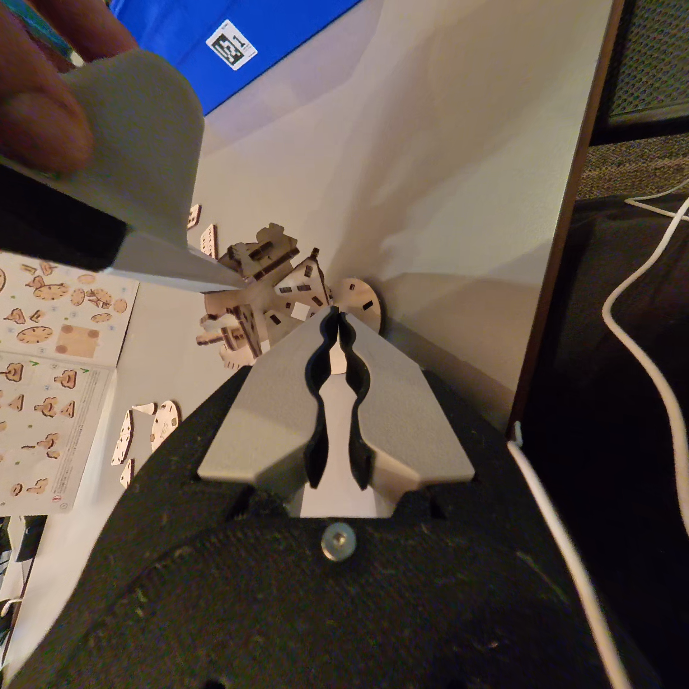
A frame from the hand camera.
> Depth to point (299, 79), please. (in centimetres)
24.2 cm
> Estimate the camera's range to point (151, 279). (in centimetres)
9.2 cm
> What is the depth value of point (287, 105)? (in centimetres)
24.5 cm
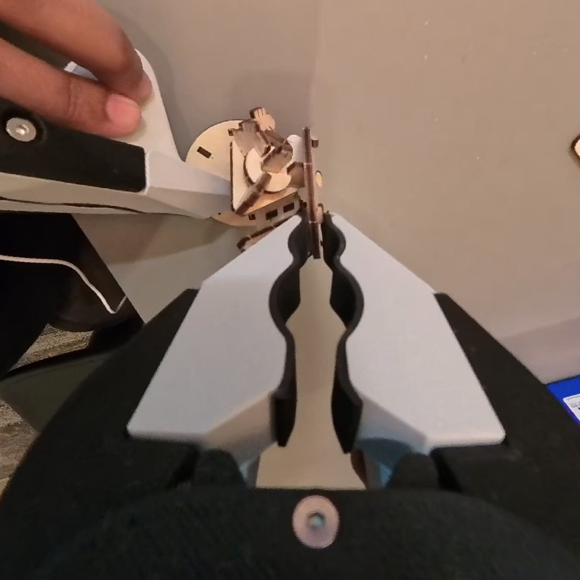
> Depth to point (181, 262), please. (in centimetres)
22.0 cm
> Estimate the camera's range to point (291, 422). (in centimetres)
8.0 cm
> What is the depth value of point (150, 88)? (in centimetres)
14.0 cm
